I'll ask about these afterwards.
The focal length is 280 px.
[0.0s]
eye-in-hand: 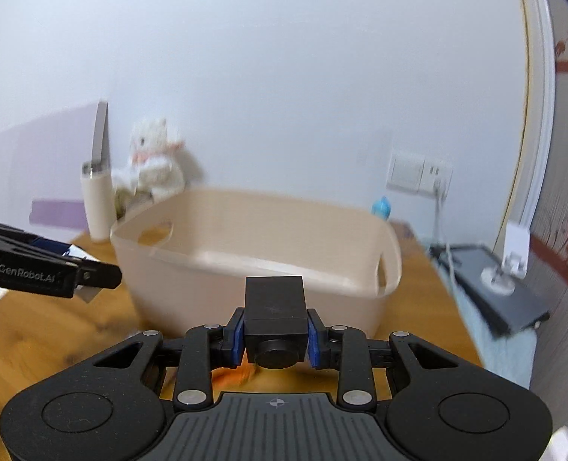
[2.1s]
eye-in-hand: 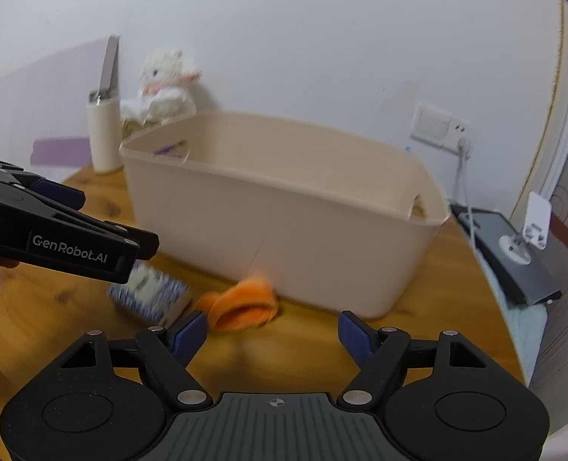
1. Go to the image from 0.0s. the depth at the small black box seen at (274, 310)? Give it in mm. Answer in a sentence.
The small black box seen at (274, 310) appears at a camera distance of 125 mm.
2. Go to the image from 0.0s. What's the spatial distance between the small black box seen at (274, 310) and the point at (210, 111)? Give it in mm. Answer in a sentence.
The small black box seen at (274, 310) and the point at (210, 111) are 648 mm apart.
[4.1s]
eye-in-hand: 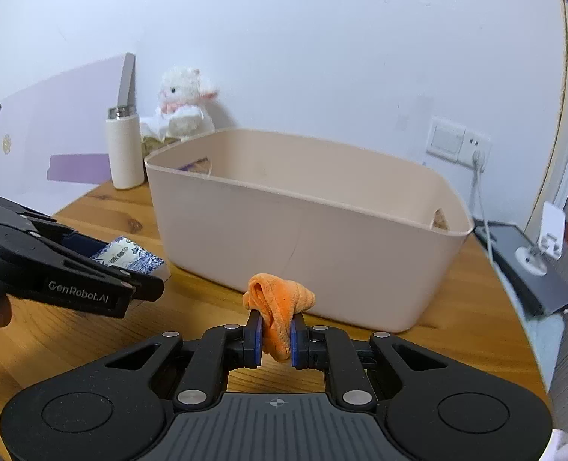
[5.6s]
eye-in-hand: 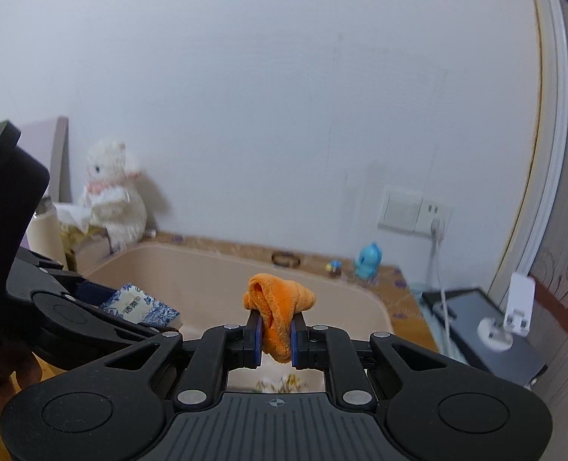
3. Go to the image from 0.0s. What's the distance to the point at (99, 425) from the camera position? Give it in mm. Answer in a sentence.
In camera coordinates, the point at (99, 425) has a depth of 37 mm.
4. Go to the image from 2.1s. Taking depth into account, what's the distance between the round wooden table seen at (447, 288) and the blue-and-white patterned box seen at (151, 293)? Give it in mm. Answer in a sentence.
The real-world distance between the round wooden table seen at (447, 288) and the blue-and-white patterned box seen at (151, 293) is approximately 333 mm.
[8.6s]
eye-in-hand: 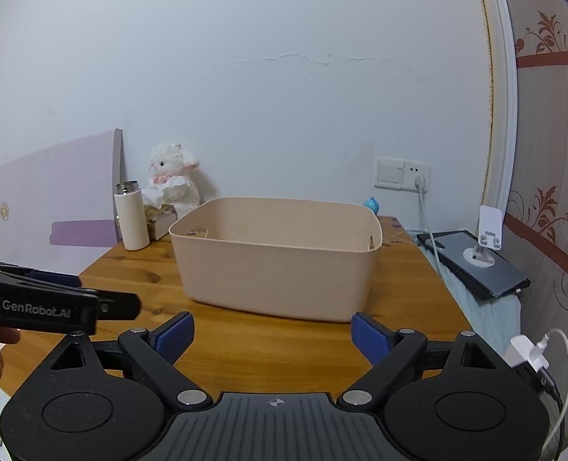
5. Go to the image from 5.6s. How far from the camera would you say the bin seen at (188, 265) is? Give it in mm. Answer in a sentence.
From the lens, the bin seen at (188, 265) is about 317 mm away.
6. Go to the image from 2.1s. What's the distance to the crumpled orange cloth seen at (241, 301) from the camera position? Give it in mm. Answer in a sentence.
Measured from the camera, the crumpled orange cloth seen at (241, 301) is 210 mm away.
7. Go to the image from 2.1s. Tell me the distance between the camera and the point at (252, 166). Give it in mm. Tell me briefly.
The point at (252, 166) is at a depth of 397 mm.
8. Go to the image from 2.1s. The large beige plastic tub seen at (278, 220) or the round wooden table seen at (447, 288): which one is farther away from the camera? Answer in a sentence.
Between the large beige plastic tub seen at (278, 220) and the round wooden table seen at (447, 288), the object deeper in the scene is the round wooden table.
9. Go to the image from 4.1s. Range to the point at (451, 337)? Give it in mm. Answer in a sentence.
The range from the camera to the point at (451, 337) is 238 mm.
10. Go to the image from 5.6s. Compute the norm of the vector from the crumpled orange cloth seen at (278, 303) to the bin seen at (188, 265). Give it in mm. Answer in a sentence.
The straight-line distance between the crumpled orange cloth seen at (278, 303) and the bin seen at (188, 265) is 224 mm.
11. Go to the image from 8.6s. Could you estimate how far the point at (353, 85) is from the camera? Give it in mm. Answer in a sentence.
Along the camera's viewing axis, the point at (353, 85) is 696 mm out.
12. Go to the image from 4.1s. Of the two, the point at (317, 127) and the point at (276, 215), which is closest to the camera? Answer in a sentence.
Between the point at (317, 127) and the point at (276, 215), the one that comes first in depth is the point at (276, 215).
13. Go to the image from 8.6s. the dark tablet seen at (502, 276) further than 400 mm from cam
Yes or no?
Yes
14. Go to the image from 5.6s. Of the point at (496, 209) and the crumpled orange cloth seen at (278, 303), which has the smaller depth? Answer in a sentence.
For the point at (496, 209) versus the crumpled orange cloth seen at (278, 303), closer to the camera is the crumpled orange cloth seen at (278, 303).
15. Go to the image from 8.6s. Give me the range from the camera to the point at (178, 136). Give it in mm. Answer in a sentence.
Seen from the camera, the point at (178, 136) lies at a depth of 778 mm.
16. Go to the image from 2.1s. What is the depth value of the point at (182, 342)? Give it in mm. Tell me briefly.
The point at (182, 342) sits 96 mm from the camera.
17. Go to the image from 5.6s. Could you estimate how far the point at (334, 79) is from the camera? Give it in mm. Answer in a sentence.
Measured from the camera, the point at (334, 79) is 493 mm away.
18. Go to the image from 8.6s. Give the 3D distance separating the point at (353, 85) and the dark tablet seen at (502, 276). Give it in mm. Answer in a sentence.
The point at (353, 85) and the dark tablet seen at (502, 276) sit about 649 mm from each other.
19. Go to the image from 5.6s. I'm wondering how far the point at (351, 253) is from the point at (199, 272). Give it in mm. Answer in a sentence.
The estimated distance from the point at (351, 253) to the point at (199, 272) is 400 mm.
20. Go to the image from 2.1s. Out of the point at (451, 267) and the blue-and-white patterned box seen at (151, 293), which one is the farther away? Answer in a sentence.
For the point at (451, 267) versus the blue-and-white patterned box seen at (151, 293), the deeper object is the point at (451, 267).
